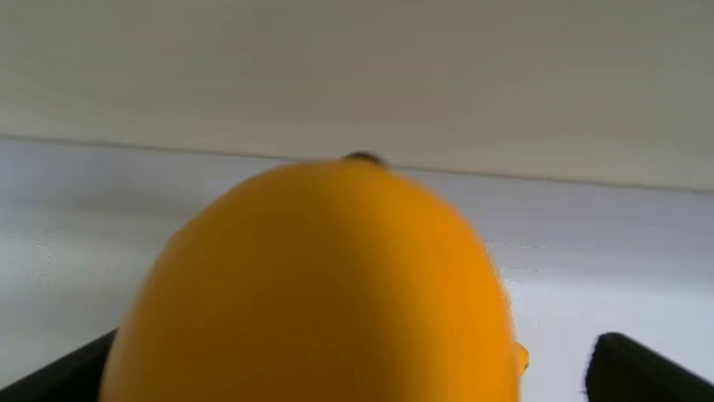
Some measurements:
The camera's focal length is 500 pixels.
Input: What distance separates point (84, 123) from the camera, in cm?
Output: Somewhere near 23.4 cm.
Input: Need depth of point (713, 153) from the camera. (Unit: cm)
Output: Close to 22.6 cm.
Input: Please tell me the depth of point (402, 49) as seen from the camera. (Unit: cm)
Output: Its depth is about 19.6 cm.
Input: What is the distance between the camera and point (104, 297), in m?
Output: Roughly 0.189 m from the viewpoint.
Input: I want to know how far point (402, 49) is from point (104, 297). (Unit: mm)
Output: Roughly 151 mm.
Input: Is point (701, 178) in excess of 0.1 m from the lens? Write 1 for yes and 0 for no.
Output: 1
